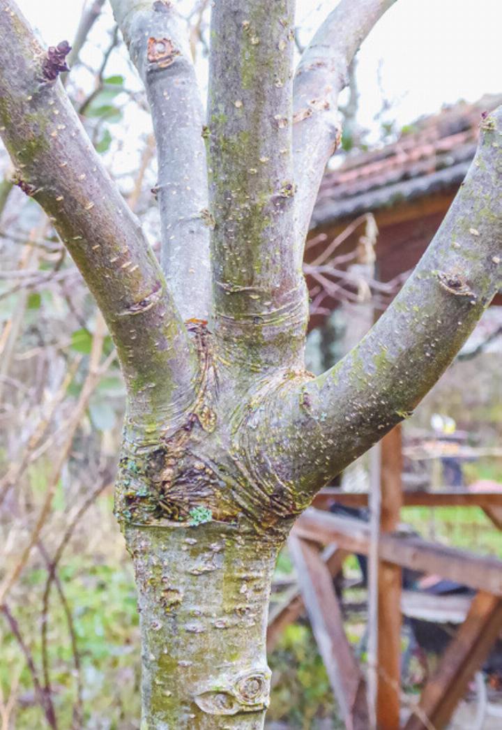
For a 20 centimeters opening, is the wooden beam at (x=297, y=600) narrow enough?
Yes.
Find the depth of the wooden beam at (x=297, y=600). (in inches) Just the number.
149.5
